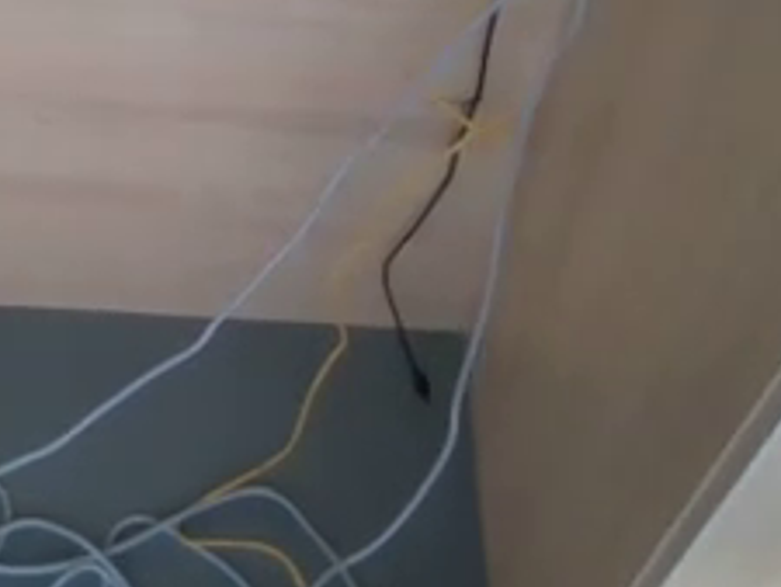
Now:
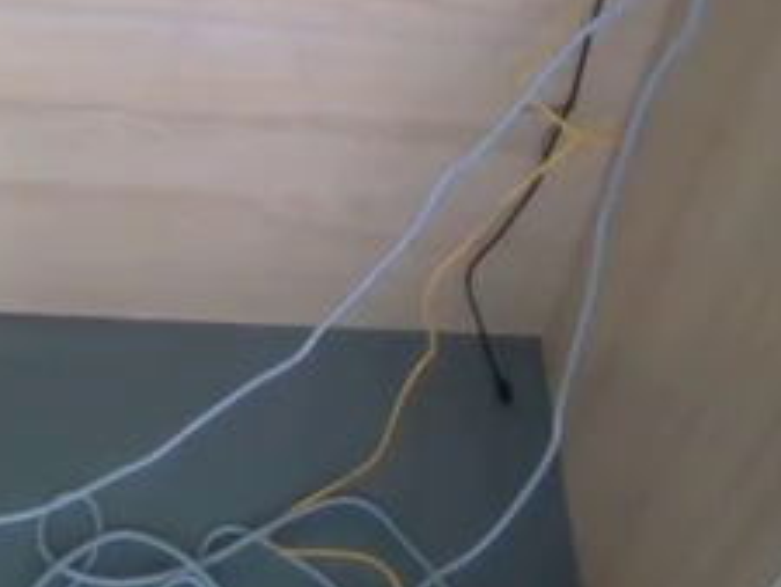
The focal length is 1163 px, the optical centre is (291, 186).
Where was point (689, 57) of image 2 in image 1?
[582, 50]
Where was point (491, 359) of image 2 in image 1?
[409, 353]
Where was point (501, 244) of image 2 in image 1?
[415, 238]
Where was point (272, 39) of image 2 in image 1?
[175, 29]
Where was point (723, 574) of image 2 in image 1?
[598, 567]
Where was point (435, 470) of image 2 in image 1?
[347, 463]
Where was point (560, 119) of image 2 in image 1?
[463, 112]
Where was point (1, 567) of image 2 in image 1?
out of view
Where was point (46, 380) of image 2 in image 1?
out of view
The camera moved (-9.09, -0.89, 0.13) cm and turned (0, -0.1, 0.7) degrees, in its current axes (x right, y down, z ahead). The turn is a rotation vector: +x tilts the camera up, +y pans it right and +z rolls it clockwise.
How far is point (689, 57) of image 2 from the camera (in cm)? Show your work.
Match in image 1: (582, 50)
Lens distortion: small
With the camera's turn undone = (582, 50) rotated by (0, 0.1, -0.7) degrees = (582, 46)
Shift in x = 582 - 689 = -107 px
Pixels from centre = 582 - 291 = 291 px
Depth = (focal length × move right - pixels from centre × move ahead) / shift = (1163 × (-9.09) - 291 × 0.13) / (-107) = (-10571.67 - 37.83) / (-107) = -10609.5 / (-107) = 99.2 cm
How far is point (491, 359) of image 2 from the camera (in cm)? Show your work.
Match in image 1: (409, 353)
Lens distortion: small
With the camera's turn undone = (409, 353) rotated by (0, 0.1, -0.7) degrees = (413, 352)
Shift in x = 413 - 491 = -78 px
Pixels from centre = 413 - 291 = 122 px
Depth = (focal length × move right - pixels from centre × move ahead) / shift = (1163 × (-9.09) - 122 × 0.13) / (-78) = (-10571.67 - 15.86) / (-78) = -10587.53 / (-78) = 135.7 cm
